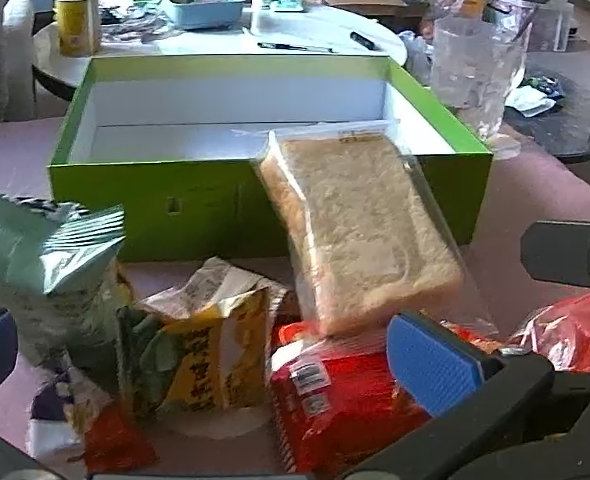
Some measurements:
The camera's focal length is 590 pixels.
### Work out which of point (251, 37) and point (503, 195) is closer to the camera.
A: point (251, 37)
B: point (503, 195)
B

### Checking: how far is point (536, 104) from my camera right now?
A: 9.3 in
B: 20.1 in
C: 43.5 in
C

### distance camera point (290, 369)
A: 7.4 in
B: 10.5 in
B

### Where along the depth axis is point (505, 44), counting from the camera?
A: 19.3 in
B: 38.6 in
A

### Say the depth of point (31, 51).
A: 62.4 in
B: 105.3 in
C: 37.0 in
C

